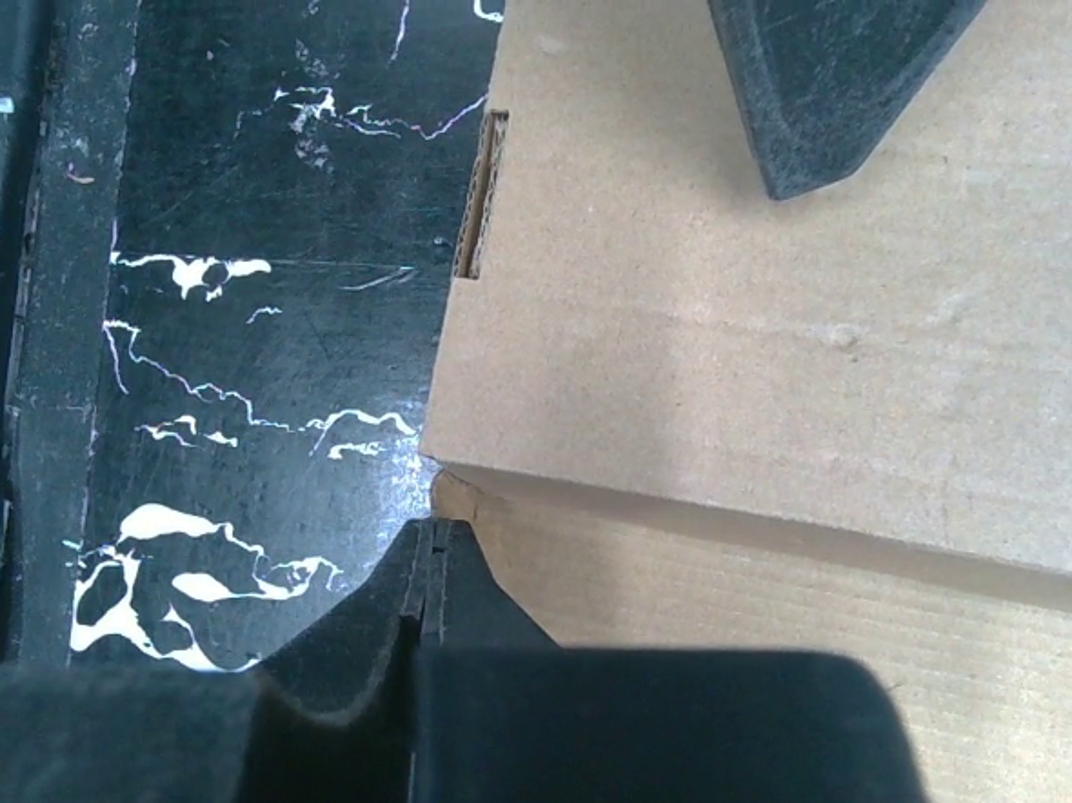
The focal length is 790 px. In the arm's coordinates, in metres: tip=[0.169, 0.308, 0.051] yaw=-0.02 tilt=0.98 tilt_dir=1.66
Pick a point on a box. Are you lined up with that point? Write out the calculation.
Box: at (867, 364)
Spot straight below the gripper: (463, 534)
Offset right in the picture ≈ 0.072 m
Offset up in the picture ≈ 0.025 m
Picture right, in the arm's axes = (cos(yaw), sin(yaw)) = (cos(-0.02), sin(-0.02)) = (1.000, -0.020)
Picture up, in the arm's axes = (-sin(yaw), cos(yaw)) = (0.020, 1.000)
Move = offset right * picture right + offset up * picture up = 0.072 * (1.000, -0.020) + 0.025 * (0.020, 1.000) = (0.072, 0.024) m
Goal = tip + move = (0.169, 0.308) + (0.072, 0.024) = (0.241, 0.332) m
Distance to move = sqrt(0.072^2 + 0.024^2) = 0.076 m
Lined up (within 0.02 m)? 0.076 >= 0.02, so no
